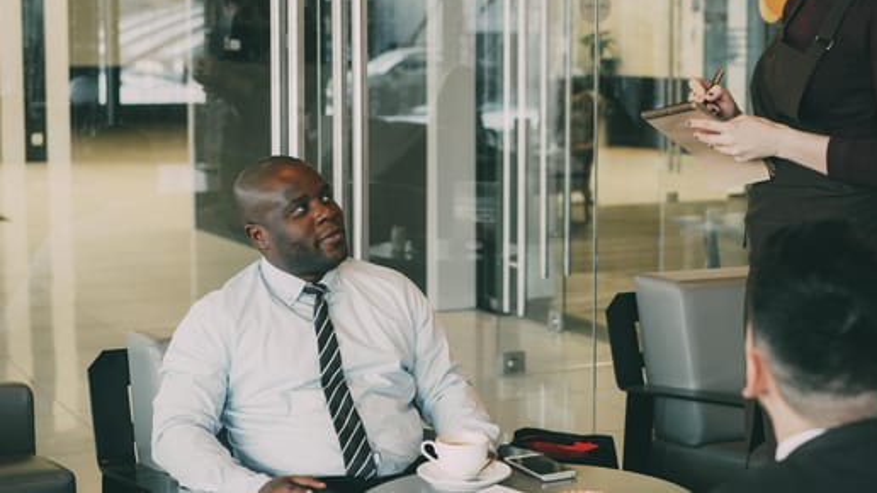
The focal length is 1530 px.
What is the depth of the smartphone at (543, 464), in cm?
333.6
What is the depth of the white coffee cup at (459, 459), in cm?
315.4
